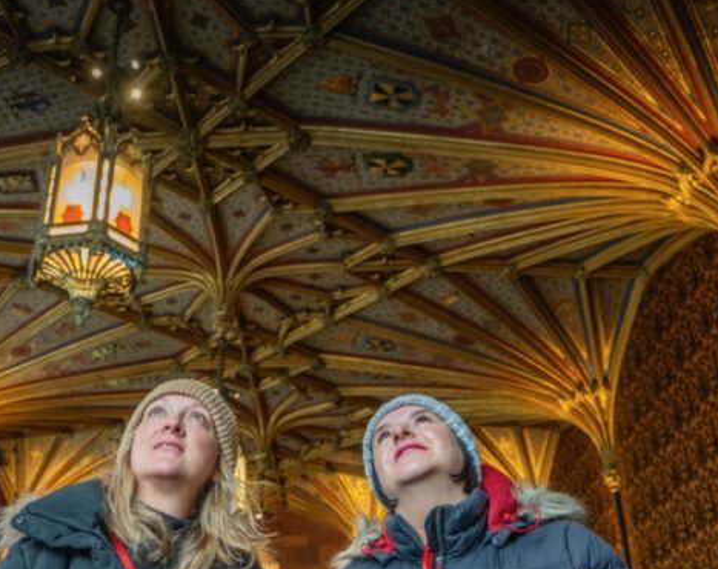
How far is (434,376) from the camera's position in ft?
51.9

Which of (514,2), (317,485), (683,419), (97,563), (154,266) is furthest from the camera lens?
(317,485)

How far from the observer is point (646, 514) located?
39.3 feet

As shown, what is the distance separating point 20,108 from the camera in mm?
9894

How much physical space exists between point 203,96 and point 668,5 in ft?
16.2

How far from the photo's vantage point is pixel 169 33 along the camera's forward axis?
919 centimetres

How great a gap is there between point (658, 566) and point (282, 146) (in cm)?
728

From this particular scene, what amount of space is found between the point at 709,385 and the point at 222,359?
596cm

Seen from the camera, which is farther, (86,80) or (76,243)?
(86,80)

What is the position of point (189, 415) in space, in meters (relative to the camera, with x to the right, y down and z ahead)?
(-0.42, 0.33, 2.22)

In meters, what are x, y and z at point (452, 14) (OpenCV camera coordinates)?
(0.93, -2.67, 8.90)

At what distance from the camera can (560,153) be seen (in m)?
10.1

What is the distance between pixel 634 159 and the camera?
32.3 ft

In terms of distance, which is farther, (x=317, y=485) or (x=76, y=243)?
(x=317, y=485)

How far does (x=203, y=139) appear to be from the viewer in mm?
10372

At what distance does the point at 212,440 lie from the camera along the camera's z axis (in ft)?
7.32

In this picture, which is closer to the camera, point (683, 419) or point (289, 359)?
point (683, 419)

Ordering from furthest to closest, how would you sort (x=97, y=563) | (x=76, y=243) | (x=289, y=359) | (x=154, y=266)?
(x=289, y=359) → (x=154, y=266) → (x=76, y=243) → (x=97, y=563)

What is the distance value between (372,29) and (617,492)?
8083 mm

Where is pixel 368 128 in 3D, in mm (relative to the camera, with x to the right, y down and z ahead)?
(109, -1775, 10227)

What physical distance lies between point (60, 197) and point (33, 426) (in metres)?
12.3

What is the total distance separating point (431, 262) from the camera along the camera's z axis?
12.6 m

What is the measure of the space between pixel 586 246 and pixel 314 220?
378cm
